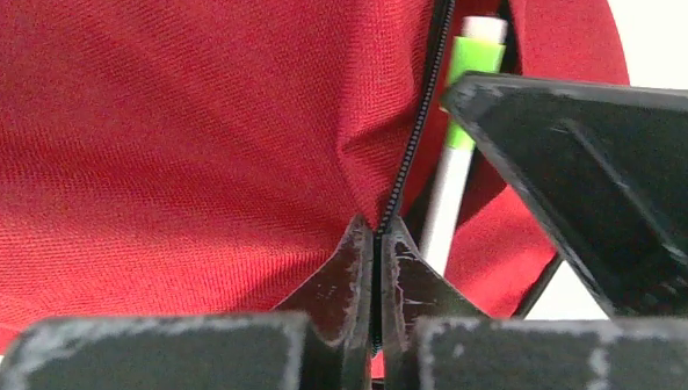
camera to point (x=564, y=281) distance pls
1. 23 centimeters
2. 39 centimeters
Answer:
2
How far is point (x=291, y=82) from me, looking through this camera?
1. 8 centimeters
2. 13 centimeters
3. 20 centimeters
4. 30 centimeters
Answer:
3
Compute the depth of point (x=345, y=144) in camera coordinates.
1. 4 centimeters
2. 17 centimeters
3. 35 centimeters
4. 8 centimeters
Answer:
2
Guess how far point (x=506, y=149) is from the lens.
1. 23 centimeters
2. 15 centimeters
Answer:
2
